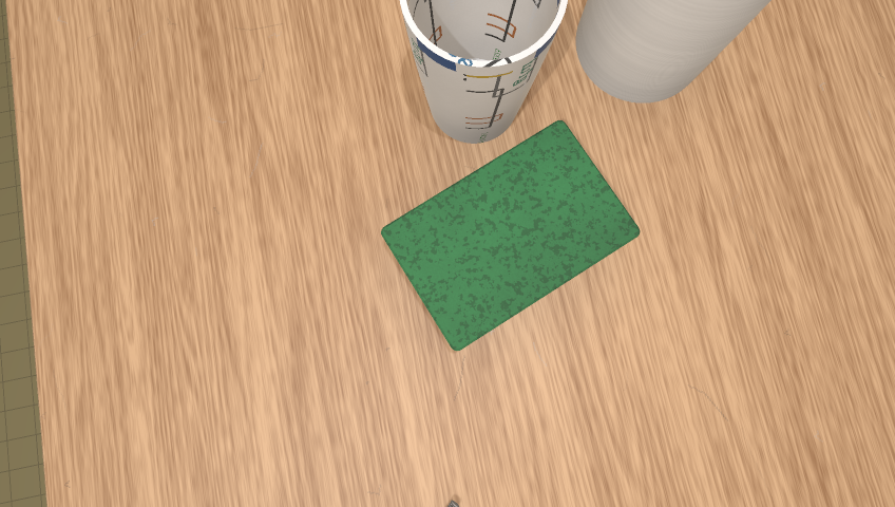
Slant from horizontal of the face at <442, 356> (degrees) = 0
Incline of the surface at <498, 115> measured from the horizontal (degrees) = 85
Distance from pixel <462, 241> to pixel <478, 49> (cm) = 10.6
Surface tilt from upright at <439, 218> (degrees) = 90
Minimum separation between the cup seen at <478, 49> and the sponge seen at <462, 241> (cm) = 1.4
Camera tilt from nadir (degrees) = 9
